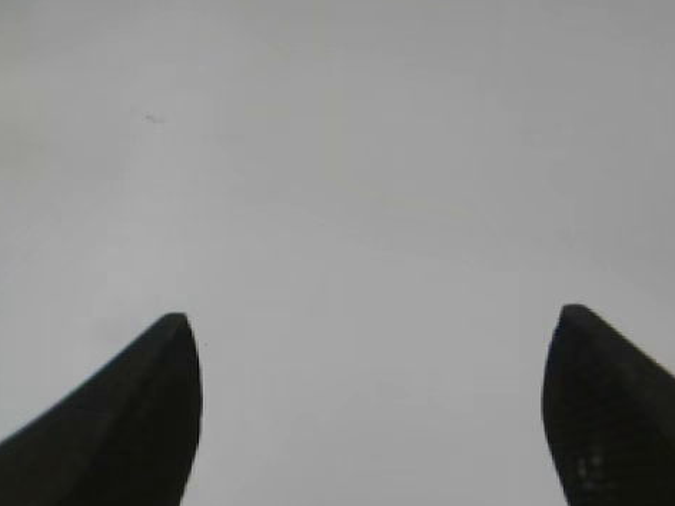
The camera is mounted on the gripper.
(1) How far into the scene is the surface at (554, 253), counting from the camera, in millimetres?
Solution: 414 mm.
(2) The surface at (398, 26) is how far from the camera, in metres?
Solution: 0.530 m.
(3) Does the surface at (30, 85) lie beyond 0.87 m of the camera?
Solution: No.
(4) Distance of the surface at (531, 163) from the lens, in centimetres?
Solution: 45.5 cm.
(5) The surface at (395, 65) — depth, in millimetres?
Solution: 504 mm.
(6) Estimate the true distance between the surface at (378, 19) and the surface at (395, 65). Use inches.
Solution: 2.1 in.
